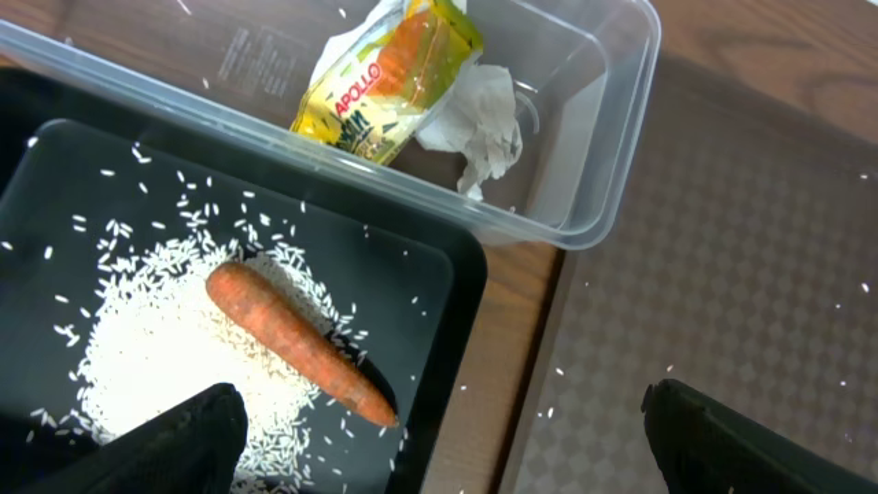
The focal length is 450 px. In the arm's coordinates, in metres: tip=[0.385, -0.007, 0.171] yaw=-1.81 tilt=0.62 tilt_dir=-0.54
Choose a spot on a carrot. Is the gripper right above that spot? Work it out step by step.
Carrot: at (242, 292)
Spot straight below the gripper: (378, 342)
Offset right in the picture ≈ -0.072 m
Offset up in the picture ≈ 0.027 m
Picture right, in the arm's axes = (cos(yaw), sin(yaw)) = (cos(-1.81), sin(-1.81)) = (-0.237, -0.972)
Picture up, in the arm's axes = (-sin(yaw), cos(yaw)) = (0.972, -0.237)
Move = offset right * picture right + offset up * picture up = -0.072 * (-0.237, -0.972) + 0.027 * (0.972, -0.237) = (0.043, 0.064) m
New position = tip + move = (0.385, -0.007) + (0.043, 0.064) = (0.428, 0.057) m
Length of the move = sqrt(0.043^2 + 0.064^2) = 0.077 m
Lined up (within 0.02 m)? 0.077 >= 0.02, so no
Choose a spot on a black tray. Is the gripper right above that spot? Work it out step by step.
Black tray: at (87, 128)
Spot straight below the gripper: (378, 342)
Offset right in the picture ≈ -0.166 m
Offset up in the picture ≈ 0.118 m
Picture right, in the arm's axes = (cos(yaw), sin(yaw)) = (cos(-1.81), sin(-1.81)) = (-0.237, -0.972)
Picture up, in the arm's axes = (-sin(yaw), cos(yaw)) = (0.972, -0.237)
Move = offset right * picture right + offset up * picture up = -0.166 * (-0.237, -0.972) + 0.118 * (0.972, -0.237) = (0.154, 0.133) m
New position = tip + move = (0.385, -0.007) + (0.154, 0.133) = (0.539, 0.126) m
Length of the move = sqrt(0.154^2 + 0.133^2) = 0.203 m
Lined up (within 0.02 m)? 0.203 >= 0.02, so no
